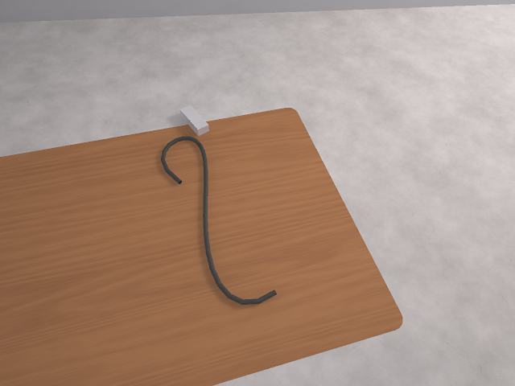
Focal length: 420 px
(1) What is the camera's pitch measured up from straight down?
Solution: 37 deg
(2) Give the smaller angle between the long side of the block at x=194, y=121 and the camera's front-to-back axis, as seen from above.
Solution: 39 deg
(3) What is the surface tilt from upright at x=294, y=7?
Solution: 2 deg
